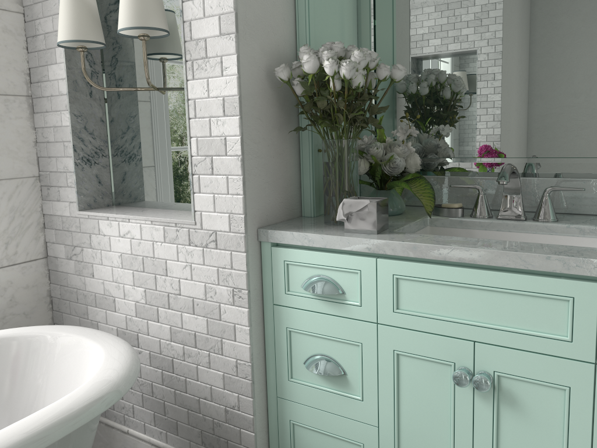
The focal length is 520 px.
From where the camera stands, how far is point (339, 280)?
1.69 meters

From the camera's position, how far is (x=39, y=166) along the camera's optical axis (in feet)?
7.85

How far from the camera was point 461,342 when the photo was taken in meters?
1.49

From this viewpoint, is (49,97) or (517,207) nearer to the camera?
(517,207)

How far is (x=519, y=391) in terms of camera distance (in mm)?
1424

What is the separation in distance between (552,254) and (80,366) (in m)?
1.59

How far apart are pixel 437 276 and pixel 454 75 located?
976mm

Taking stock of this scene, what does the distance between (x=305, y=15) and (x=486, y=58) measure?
731 millimetres

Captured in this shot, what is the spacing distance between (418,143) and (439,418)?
44.3 inches

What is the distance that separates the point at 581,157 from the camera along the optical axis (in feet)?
6.20

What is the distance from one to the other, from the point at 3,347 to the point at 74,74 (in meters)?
1.14

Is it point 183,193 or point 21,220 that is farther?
point 21,220

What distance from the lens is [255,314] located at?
1.85 meters

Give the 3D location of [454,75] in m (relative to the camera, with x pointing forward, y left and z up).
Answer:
(2.11, -0.64, 0.52)

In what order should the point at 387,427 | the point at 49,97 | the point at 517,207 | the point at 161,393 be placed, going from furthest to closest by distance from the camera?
the point at 49,97 > the point at 161,393 > the point at 517,207 > the point at 387,427

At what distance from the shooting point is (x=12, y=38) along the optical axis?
7.46 ft

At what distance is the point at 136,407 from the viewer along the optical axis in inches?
87.9

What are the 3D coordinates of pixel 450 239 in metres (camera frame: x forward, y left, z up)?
(1.55, -0.46, -0.11)

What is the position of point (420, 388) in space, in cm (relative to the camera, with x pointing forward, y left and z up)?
(159, -37, -57)

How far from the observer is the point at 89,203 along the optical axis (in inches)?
91.2

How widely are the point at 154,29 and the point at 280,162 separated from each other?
64 cm

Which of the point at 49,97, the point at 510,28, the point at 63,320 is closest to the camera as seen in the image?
the point at 510,28
